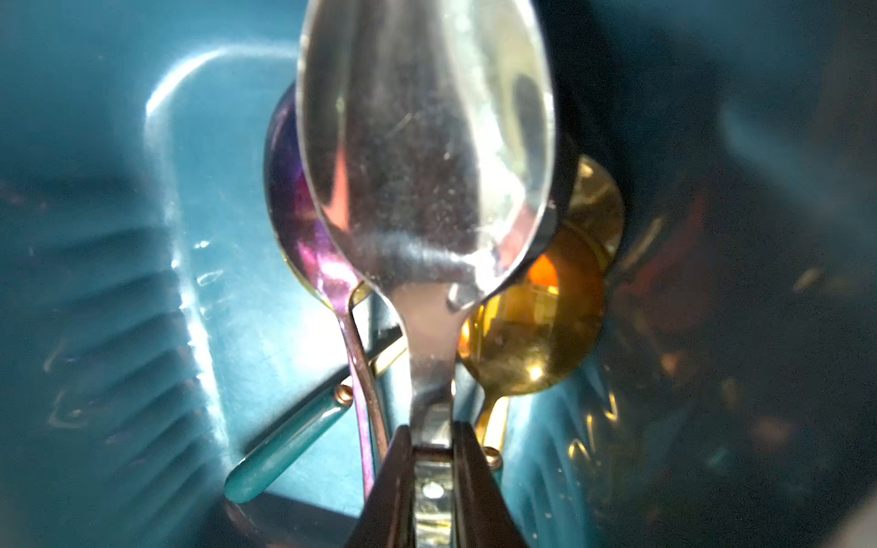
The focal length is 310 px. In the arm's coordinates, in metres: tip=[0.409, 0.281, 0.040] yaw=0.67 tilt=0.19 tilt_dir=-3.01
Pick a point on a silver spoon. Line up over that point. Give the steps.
Silver spoon: at (426, 166)
Going straight down, the gripper lands at: (435, 444)
Gap right in the picture: about -0.002 m
Gap up in the picture: about 0.077 m
Picture right, in the arm's axes = (cos(yaw), sin(yaw)) = (cos(0.67), sin(0.67)) = (0.784, 0.621)
Picture up, in the arm's axes = (-sin(yaw), cos(yaw)) = (-0.621, 0.784)
Move = gap right * picture right + gap up * picture up = -0.002 * (0.784, 0.621) + 0.077 * (-0.621, 0.784) = (-0.049, 0.059) m
Target = tip + move = (0.409, 0.281) + (-0.049, 0.059) = (0.360, 0.340) m
Length of the move = sqrt((-0.049)^2 + 0.059^2) = 0.077 m
Lined up before moving (within 0.02 m)? 0.077 >= 0.02, so no
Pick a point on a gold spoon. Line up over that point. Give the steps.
Gold spoon: at (546, 331)
Going straight down, the gripper lands at: (435, 444)
Gap right in the picture: about 0.030 m
Gap up in the picture: about 0.034 m
Picture right, in the arm's axes = (cos(yaw), sin(yaw)) = (cos(0.67), sin(0.67)) = (0.784, 0.621)
Picture up, in the arm's axes = (-sin(yaw), cos(yaw)) = (-0.621, 0.784)
Move = gap right * picture right + gap up * picture up = 0.030 * (0.784, 0.621) + 0.034 * (-0.621, 0.784) = (0.002, 0.045) m
Target = tip + move = (0.409, 0.281) + (0.002, 0.045) = (0.411, 0.326) m
Length of the move = sqrt(0.002^2 + 0.045^2) = 0.045 m
Lined up before moving (within 0.02 m)? 0.045 >= 0.02, so no
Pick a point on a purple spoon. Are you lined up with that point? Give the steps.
Purple spoon: at (292, 213)
Going straight down, the gripper lands at: (435, 444)
Gap right in the picture: about -0.043 m
Gap up in the picture: about 0.063 m
Picture right, in the arm's axes = (cos(yaw), sin(yaw)) = (cos(0.67), sin(0.67)) = (0.784, 0.621)
Picture up, in the arm's axes = (-sin(yaw), cos(yaw)) = (-0.621, 0.784)
Move = gap right * picture right + gap up * picture up = -0.043 * (0.784, 0.621) + 0.063 * (-0.621, 0.784) = (-0.073, 0.023) m
Target = tip + move = (0.409, 0.281) + (-0.073, 0.023) = (0.336, 0.304) m
Length of the move = sqrt((-0.073)^2 + 0.023^2) = 0.077 m
Lined up (within 0.02 m)? 0.077 >= 0.02, so no
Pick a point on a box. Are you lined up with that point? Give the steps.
Box: at (118, 190)
Going straight down, the gripper lands at: (435, 444)
Gap right in the picture: about -0.109 m
Gap up in the picture: about 0.067 m
Picture right, in the arm's axes = (cos(yaw), sin(yaw)) = (cos(0.67), sin(0.67)) = (0.784, 0.621)
Picture up, in the arm's axes = (-sin(yaw), cos(yaw)) = (-0.621, 0.784)
Move = gap right * picture right + gap up * picture up = -0.109 * (0.784, 0.621) + 0.067 * (-0.621, 0.784) = (-0.127, -0.015) m
Target = tip + move = (0.409, 0.281) + (-0.127, -0.015) = (0.282, 0.266) m
Length of the move = sqrt((-0.127)^2 + (-0.015)^2) = 0.128 m
Lined up (within 0.02 m)? 0.128 >= 0.02, so no
